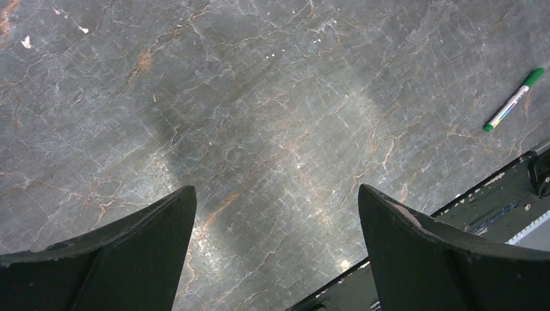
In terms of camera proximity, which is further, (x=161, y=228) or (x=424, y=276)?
(x=161, y=228)

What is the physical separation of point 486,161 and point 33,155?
0.580 metres

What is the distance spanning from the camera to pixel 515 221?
462mm

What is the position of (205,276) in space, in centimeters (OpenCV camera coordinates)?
(-8.4, 13.7, 31.8)

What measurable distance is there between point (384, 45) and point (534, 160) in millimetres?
343

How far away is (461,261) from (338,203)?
0.988ft

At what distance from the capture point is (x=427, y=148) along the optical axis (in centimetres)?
39.5

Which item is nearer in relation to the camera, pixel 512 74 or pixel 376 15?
pixel 376 15

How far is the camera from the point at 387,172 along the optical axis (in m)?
0.379

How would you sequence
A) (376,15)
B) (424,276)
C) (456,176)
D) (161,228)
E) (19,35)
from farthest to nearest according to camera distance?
(456,176) → (376,15) → (19,35) → (161,228) → (424,276)

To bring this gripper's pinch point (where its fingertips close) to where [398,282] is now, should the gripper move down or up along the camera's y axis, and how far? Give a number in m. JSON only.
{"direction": "down", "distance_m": 0.026}

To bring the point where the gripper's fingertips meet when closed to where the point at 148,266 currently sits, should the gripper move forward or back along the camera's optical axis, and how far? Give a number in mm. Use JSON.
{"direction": "back", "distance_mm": 54}

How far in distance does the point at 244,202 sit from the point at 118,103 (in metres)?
0.166

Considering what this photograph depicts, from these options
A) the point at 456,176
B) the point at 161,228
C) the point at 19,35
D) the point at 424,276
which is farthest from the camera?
the point at 456,176

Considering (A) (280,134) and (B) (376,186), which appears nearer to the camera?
(A) (280,134)

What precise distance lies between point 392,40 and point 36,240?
455 millimetres

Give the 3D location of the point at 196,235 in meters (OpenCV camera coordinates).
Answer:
(-0.092, 0.088, 0.311)

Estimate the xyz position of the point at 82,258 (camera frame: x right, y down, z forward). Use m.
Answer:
(-0.046, 0.024, 0.065)

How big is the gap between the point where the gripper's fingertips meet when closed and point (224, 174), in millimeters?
175

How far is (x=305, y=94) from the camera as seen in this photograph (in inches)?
13.12

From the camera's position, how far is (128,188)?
0.286m

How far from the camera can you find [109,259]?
0.244ft

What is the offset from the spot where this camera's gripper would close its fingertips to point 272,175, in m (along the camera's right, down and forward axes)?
(-0.007, 0.004, 0.181)

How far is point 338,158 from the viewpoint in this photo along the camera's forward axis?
1.163 feet

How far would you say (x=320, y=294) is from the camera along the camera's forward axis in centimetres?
36.6

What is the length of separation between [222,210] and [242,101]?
12.5 cm

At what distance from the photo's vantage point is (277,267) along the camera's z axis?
0.344 m
